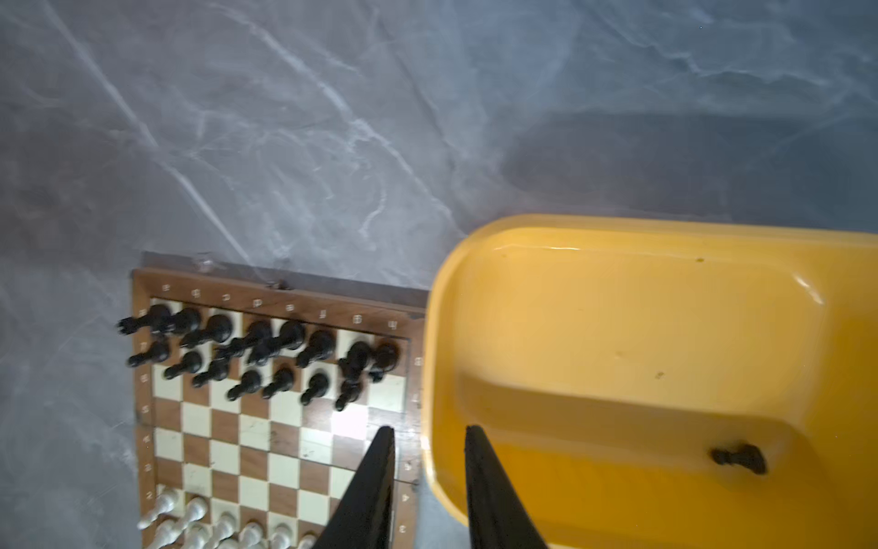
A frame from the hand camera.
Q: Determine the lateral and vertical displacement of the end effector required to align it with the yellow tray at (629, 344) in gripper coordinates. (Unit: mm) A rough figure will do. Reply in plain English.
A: The gripper should go 136mm right and 48mm down.
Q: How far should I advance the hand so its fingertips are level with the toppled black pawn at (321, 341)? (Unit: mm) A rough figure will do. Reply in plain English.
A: Approximately 106mm.
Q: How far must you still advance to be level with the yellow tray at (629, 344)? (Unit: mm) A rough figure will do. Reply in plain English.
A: 97mm more.
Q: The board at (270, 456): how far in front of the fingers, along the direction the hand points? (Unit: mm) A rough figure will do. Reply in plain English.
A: About 92mm, forward only.
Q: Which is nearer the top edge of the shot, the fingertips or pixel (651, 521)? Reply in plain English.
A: The fingertips are closer to the top edge than pixel (651, 521).
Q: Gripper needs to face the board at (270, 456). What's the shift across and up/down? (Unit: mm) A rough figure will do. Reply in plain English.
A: Adjust 122mm left and 146mm down.
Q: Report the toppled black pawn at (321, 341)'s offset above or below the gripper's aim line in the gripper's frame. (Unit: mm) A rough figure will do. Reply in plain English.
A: You'd move 51mm down.
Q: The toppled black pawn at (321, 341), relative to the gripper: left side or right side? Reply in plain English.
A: Left, as far as I can tell.
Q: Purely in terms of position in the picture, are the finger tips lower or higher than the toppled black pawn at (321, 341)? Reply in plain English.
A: The finger tips are lower in the picture.
